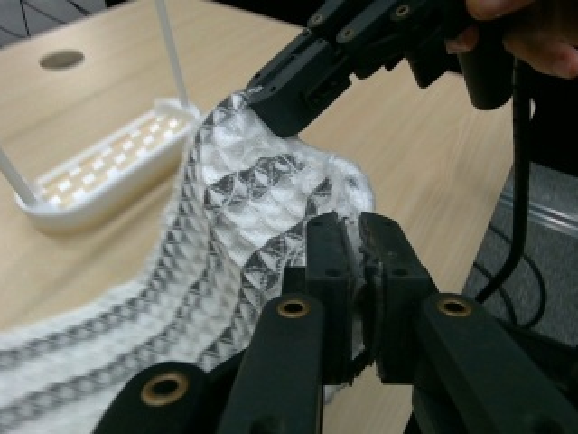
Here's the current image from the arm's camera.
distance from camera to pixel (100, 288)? Approximately 274 mm.
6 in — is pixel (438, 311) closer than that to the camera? yep
